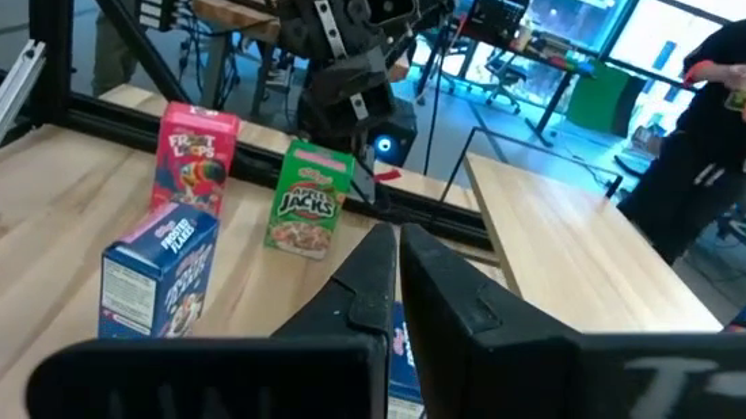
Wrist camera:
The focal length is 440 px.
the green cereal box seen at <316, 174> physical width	7 centimetres
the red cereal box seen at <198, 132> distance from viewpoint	45 centimetres
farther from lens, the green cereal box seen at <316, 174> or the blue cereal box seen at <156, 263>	the green cereal box
